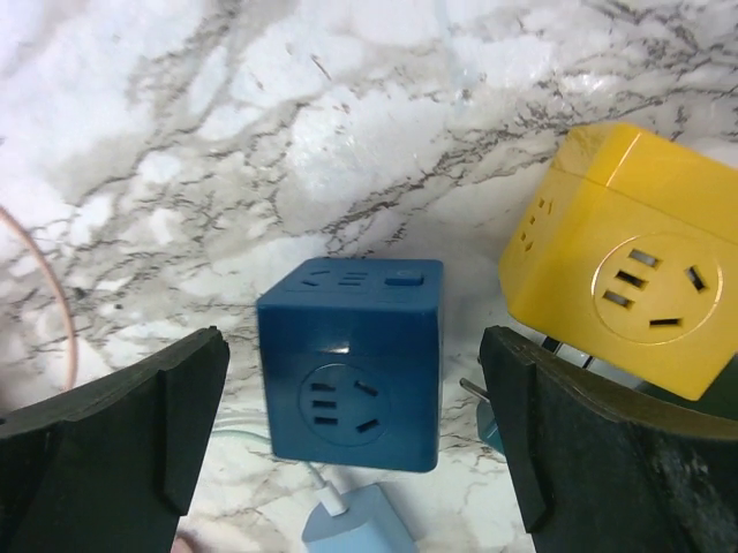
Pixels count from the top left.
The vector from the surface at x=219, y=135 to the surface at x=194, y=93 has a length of 0.8 in.
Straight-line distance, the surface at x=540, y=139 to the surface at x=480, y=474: 6.0 in.
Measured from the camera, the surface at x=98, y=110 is 7.7 in away.
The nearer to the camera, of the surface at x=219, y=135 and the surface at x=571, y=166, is the surface at x=571, y=166.
